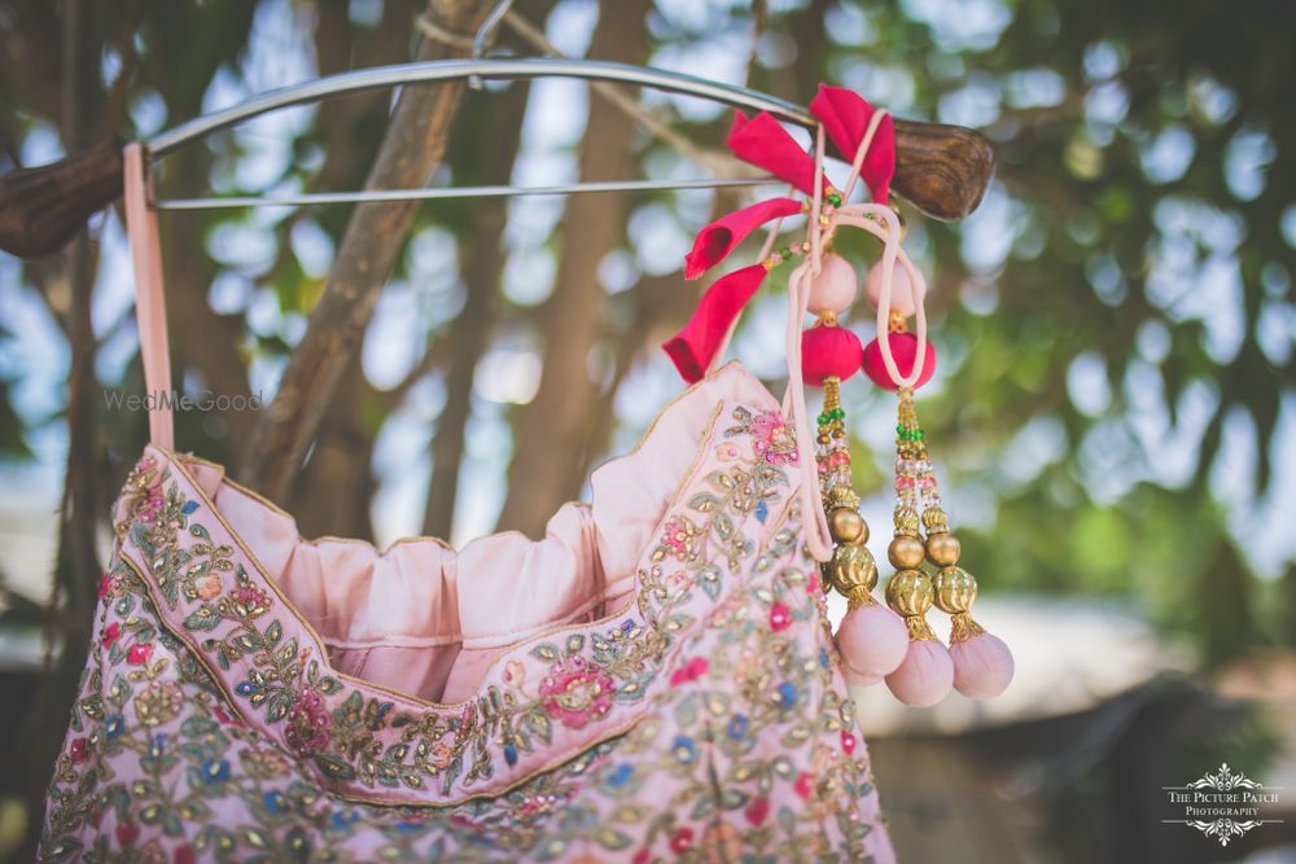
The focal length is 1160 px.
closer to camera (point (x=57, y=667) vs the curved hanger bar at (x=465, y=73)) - The curved hanger bar at (x=465, y=73)
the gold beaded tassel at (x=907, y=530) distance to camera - 17.9 inches
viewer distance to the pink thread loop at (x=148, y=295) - 20.1 inches
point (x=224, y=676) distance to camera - 18.2 inches
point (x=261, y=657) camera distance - 18.5 inches
